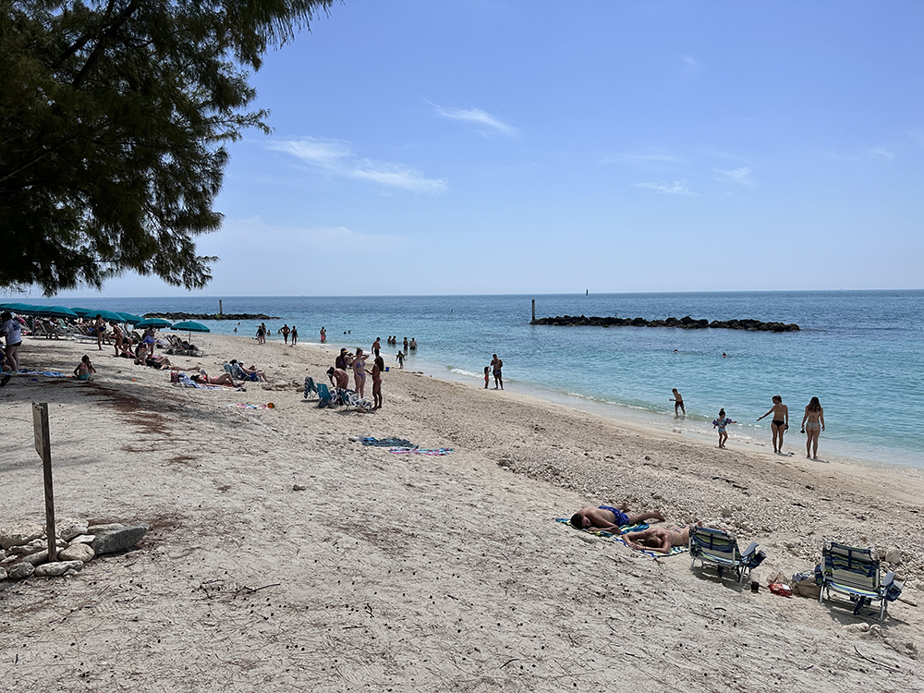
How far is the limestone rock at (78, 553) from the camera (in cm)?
474.6
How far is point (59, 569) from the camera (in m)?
4.496
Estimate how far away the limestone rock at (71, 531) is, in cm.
509.4
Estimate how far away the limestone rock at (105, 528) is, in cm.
521.5
